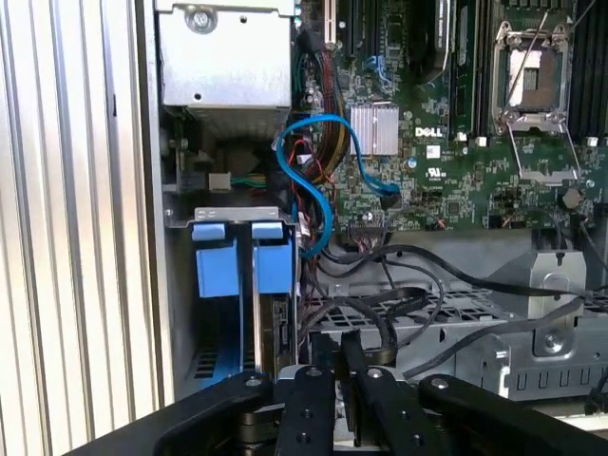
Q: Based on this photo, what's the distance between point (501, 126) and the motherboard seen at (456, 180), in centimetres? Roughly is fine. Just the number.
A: 7
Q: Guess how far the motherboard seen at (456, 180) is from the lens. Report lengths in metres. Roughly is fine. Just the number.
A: 0.36
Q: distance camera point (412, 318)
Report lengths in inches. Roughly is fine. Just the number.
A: 12
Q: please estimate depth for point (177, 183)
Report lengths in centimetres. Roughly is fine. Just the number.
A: 21
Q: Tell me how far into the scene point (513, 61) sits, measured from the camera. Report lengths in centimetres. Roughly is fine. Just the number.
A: 35
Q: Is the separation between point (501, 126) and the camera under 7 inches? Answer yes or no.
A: no
